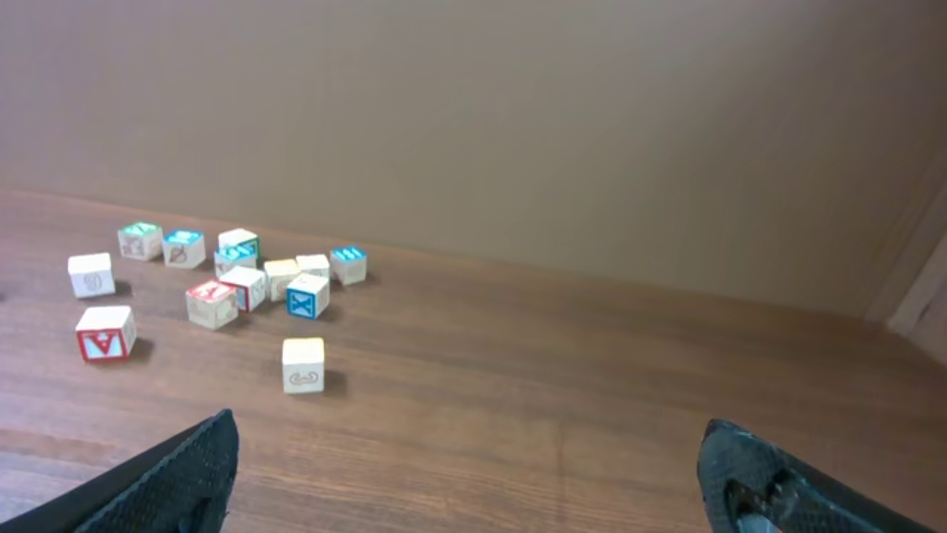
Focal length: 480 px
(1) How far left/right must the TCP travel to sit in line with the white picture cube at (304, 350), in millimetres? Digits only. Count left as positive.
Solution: 128
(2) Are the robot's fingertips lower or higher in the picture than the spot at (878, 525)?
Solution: higher
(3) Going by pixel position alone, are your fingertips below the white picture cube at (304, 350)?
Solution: yes
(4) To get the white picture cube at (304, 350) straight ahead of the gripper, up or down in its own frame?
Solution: down
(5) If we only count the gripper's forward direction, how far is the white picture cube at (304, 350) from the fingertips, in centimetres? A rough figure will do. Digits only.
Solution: 24
